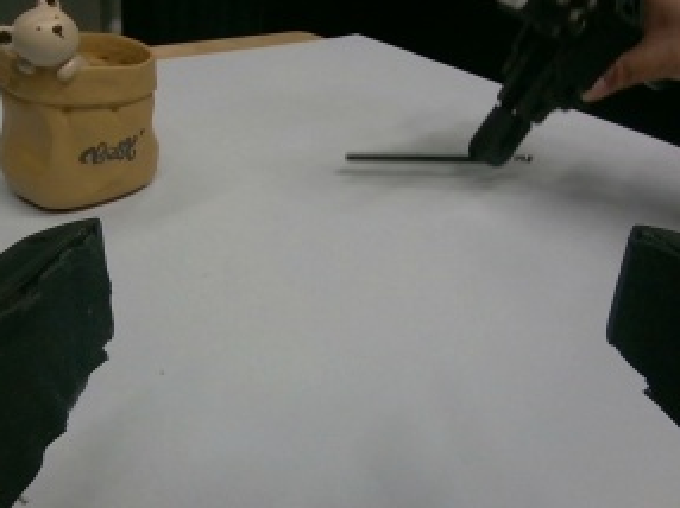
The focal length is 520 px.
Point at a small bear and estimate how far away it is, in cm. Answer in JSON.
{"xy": [39, 39], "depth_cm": 22.4}
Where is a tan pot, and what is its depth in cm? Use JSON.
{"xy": [79, 141], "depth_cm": 25.8}
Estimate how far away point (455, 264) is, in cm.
29.4
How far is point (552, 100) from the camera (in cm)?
33.6
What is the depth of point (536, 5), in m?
0.316
